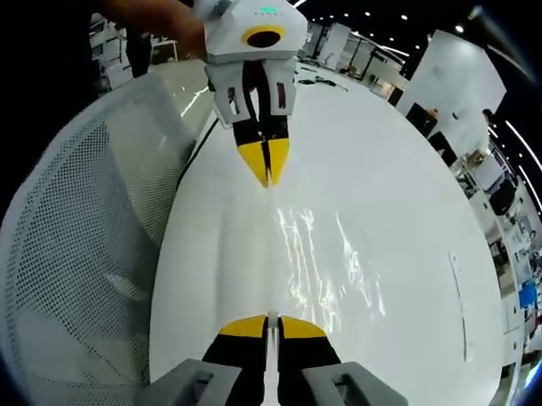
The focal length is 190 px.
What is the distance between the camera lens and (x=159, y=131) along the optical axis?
254mm

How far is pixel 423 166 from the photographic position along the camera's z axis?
0.57m

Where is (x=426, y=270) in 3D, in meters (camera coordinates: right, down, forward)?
(0.303, 0.120, 0.266)

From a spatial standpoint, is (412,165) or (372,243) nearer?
(372,243)

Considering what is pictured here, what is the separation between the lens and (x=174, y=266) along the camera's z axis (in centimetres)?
18.4

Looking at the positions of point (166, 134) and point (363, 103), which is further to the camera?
point (363, 103)

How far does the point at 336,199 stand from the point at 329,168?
0.08m

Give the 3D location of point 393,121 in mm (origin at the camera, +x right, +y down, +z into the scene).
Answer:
(659, -468, 828)

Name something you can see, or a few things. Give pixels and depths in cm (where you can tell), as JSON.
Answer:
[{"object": "bag", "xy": [319, 258], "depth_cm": 23.3}, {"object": "chair", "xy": [66, 254]}]

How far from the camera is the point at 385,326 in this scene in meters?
0.19

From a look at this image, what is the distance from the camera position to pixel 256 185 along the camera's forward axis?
284 mm

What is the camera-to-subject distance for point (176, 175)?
28.3cm

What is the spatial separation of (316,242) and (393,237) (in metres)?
0.17

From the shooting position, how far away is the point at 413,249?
0.945 ft

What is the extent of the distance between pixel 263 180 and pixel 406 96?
3051 mm

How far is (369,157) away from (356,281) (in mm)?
344

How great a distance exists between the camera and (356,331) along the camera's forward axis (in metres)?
0.18

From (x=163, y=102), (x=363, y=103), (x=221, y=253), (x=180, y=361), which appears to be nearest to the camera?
(x=180, y=361)
